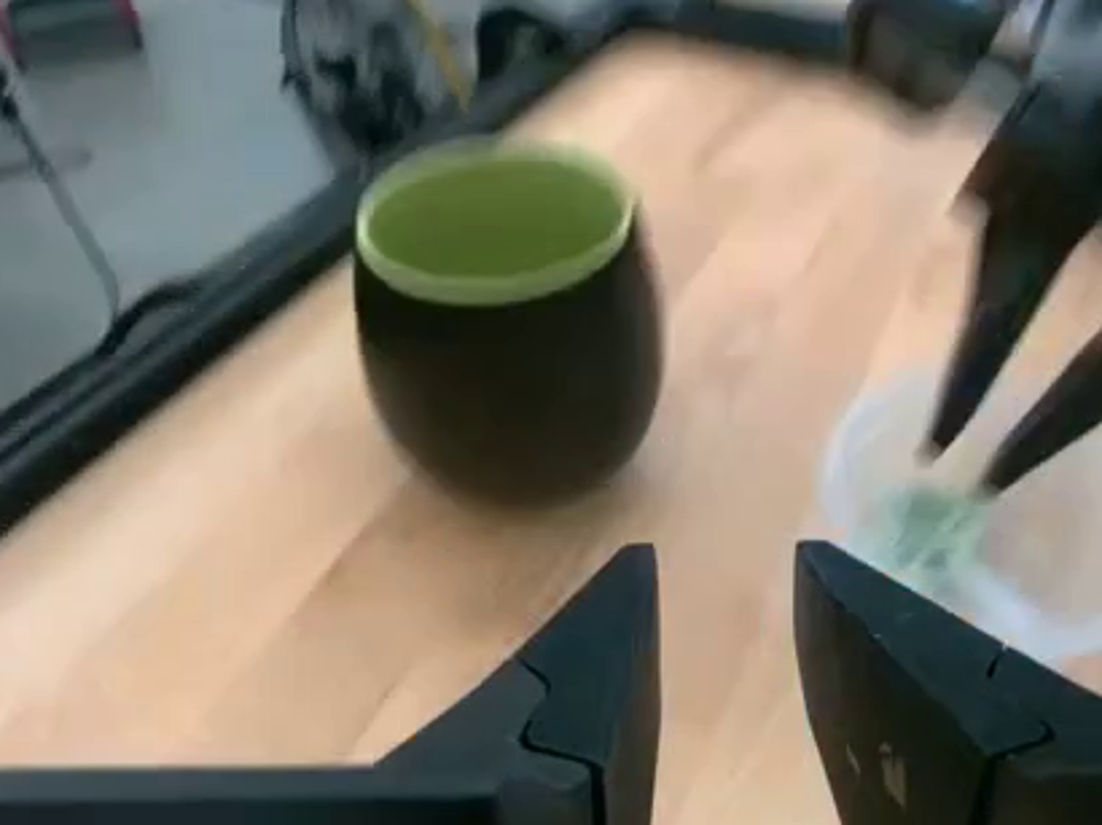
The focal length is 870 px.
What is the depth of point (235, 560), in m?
0.301
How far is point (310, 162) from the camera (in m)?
2.255
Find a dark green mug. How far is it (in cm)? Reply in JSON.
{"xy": [512, 315], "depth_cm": 24.5}
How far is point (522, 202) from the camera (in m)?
0.298
